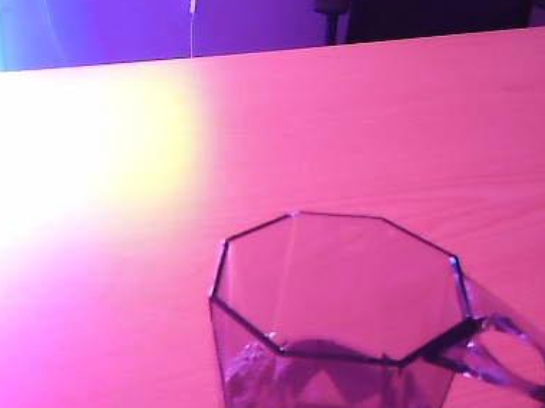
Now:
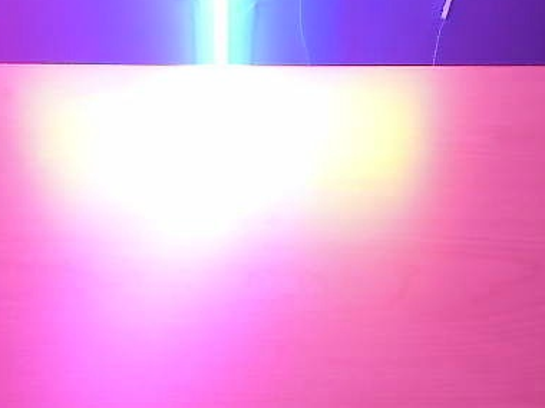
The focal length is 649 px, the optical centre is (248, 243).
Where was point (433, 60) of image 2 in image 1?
[190, 53]
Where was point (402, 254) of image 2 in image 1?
[116, 248]
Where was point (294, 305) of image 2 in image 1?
[0, 320]
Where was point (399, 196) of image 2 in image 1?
[117, 192]
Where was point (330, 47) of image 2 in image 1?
[87, 49]
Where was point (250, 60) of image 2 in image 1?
[2, 67]
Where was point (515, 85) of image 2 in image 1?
[232, 72]
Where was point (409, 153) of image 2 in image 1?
[129, 149]
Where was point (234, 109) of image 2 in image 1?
out of view
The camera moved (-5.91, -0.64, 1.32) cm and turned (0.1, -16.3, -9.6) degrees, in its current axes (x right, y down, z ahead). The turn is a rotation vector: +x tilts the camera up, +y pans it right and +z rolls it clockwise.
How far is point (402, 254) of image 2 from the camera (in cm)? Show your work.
In image 1: (116, 248)
Lens distortion: small
With the camera's turn undone = (116, 248) rotated by (-0.1, 16.3, 9.6) degrees = (303, 243)
Disparity in x = 303 − 402 = -99 px
Pixels from centre = 303 − 248 = 55 px
Depth = (focal length × move right − pixels from centre × move ahead) ÷ disparity = (649 × (-5.91) − 55 × 1.32) ÷ (-99) = (-3835.59 − 72.6) ÷ (-99) = -3908.19 ÷ (-99) = 39.5 cm
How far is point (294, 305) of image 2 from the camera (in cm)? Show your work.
In image 1: (0, 320)
Lens distortion: small
With the camera's turn undone = (0, 320) rotated by (-0.1, 16.3, 9.6) degrees = (186, 291)
Disparity in x = 186 − 294 = -108 px
Pixels from centre = 186 − 248 = -62 px
Depth = (focal length × move right − pixels from centre × move ahead) ÷ disparity = (649 × (-5.91) − (-62) × 1.32) ÷ (-108) = (-3835.59 − (-81.84)) ÷ (-108) = -3753.75 ÷ (-108) = 34.8 cm
